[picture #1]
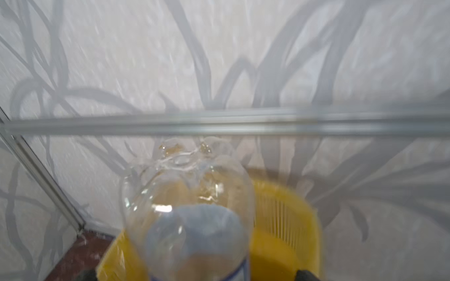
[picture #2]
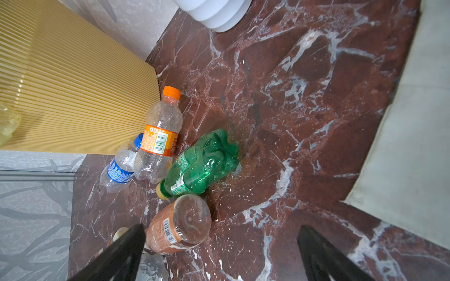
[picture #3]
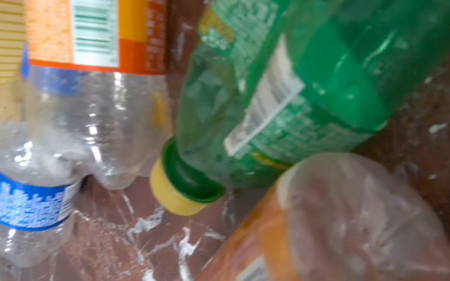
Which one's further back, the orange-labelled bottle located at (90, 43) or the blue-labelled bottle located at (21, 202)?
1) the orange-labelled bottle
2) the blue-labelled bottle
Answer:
2
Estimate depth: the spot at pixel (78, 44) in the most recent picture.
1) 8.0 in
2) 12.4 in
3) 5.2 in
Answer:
3
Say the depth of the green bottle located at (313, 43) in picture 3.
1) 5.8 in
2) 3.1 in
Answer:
2
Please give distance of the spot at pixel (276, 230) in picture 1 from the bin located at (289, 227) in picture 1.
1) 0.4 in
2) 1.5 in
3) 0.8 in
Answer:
2
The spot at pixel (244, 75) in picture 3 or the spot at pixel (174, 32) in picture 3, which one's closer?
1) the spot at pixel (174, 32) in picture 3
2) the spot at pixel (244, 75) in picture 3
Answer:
2
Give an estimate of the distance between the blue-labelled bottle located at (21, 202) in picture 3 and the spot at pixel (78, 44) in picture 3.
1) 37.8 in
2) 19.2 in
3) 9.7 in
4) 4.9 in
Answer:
4
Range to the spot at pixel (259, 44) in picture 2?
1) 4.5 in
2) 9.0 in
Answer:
2
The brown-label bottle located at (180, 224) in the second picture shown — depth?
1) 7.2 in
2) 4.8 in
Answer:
1
